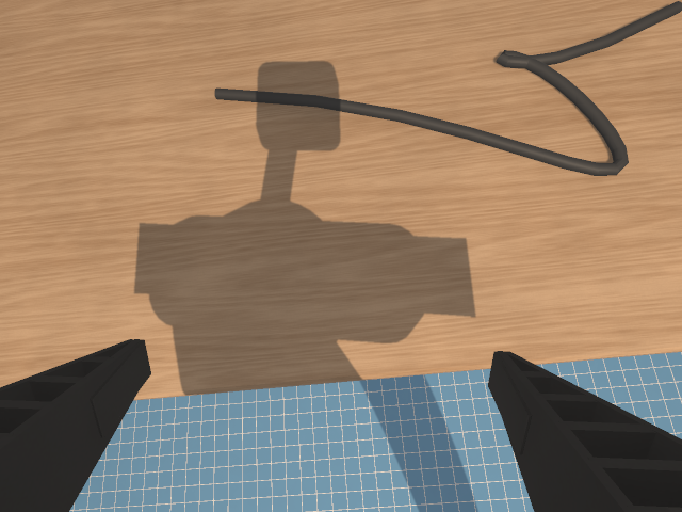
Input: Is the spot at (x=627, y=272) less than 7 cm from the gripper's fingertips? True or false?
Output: false
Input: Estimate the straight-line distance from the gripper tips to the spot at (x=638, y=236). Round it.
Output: 18 cm away.
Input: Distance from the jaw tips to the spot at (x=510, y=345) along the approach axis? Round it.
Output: About 7 cm.
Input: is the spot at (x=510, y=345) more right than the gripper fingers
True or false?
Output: true
